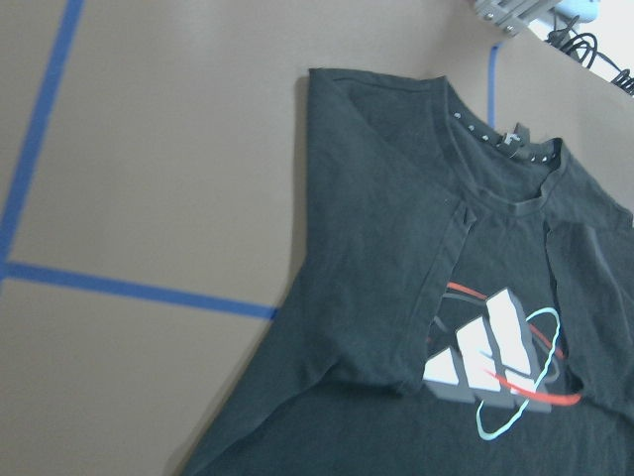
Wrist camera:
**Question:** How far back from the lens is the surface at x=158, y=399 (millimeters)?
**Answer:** 291 millimeters.

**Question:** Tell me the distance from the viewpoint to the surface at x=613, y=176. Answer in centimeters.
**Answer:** 60.1 centimeters.

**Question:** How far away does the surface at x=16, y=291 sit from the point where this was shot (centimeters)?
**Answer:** 26.6 centimeters.

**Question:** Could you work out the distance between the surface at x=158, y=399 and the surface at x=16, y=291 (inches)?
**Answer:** 4.1 inches.

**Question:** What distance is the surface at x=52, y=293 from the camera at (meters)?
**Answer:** 0.274 meters.

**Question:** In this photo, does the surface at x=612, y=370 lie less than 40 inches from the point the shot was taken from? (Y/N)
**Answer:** Y.

